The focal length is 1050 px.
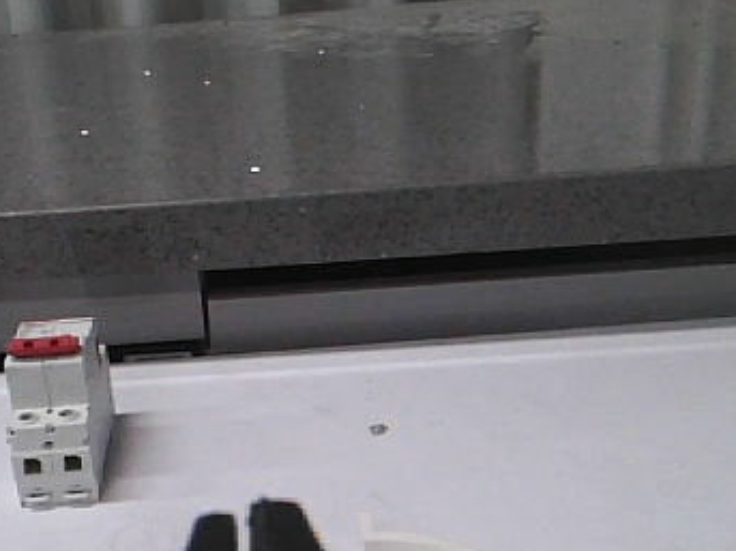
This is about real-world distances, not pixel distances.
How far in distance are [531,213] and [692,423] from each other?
5.10 inches

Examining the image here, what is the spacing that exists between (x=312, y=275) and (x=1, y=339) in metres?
0.179

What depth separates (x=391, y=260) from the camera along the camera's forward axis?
1.984 feet

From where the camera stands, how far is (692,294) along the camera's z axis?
0.619 metres

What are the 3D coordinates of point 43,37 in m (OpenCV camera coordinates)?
(-0.319, -0.236, 1.021)

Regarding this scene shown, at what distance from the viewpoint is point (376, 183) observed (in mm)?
560

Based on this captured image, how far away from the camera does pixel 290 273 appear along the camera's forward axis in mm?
603

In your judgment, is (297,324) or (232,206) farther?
(297,324)

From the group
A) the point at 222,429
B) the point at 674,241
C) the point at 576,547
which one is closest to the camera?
the point at 576,547

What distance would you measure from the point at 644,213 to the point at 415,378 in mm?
145

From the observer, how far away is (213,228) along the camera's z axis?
21.50 inches

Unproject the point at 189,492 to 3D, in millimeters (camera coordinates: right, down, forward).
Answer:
(-80, 98, 468)

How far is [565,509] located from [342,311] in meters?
0.188

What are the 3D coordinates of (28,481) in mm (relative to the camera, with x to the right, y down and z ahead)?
(-149, 91, 450)

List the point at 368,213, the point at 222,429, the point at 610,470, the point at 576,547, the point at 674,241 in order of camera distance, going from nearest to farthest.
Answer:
the point at 576,547
the point at 610,470
the point at 222,429
the point at 368,213
the point at 674,241

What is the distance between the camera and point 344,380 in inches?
22.13

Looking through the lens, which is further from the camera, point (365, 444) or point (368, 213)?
point (368, 213)

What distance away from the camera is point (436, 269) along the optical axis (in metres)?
0.606

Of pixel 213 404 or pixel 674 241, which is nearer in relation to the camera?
pixel 213 404

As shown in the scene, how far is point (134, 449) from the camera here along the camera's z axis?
1.648ft

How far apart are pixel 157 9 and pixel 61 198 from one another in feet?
1.819

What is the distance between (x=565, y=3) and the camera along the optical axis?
3.377ft

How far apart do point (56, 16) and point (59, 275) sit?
0.592 m
